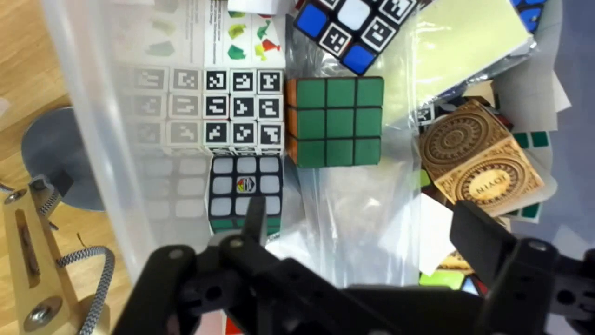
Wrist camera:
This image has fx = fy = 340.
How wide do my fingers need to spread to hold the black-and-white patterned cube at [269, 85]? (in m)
0.017 meters
